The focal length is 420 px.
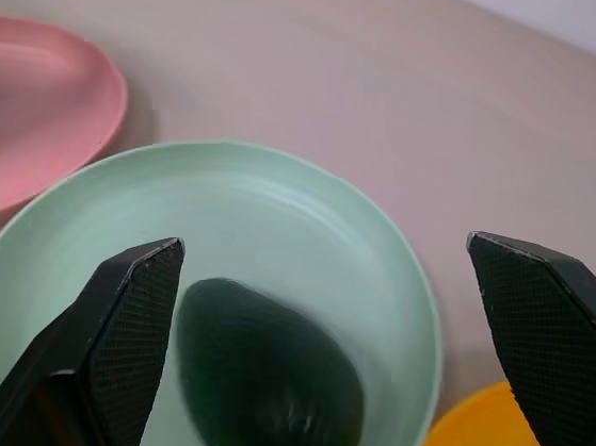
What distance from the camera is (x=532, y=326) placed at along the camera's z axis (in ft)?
0.256

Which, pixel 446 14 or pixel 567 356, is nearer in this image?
pixel 567 356

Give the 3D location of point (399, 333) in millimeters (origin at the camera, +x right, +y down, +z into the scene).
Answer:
(47, 52, 197)

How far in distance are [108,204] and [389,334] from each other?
0.508ft

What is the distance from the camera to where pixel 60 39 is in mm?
284

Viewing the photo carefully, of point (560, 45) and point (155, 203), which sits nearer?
point (155, 203)

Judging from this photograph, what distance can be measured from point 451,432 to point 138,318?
14.0 cm

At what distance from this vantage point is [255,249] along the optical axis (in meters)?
0.223

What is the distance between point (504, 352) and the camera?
0.087 meters

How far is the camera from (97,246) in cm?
20.6

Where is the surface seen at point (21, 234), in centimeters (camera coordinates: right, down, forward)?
(-11.9, 0.5, 17.5)

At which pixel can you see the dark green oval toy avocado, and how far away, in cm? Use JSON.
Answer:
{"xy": [268, 389], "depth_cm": 12.7}

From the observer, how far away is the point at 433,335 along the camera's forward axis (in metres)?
0.189

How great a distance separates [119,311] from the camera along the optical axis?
6.5 centimetres

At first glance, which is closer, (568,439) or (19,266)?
(568,439)

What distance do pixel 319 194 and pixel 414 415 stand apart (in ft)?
0.416

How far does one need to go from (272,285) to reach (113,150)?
5.19 inches

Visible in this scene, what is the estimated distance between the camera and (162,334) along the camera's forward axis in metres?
0.085
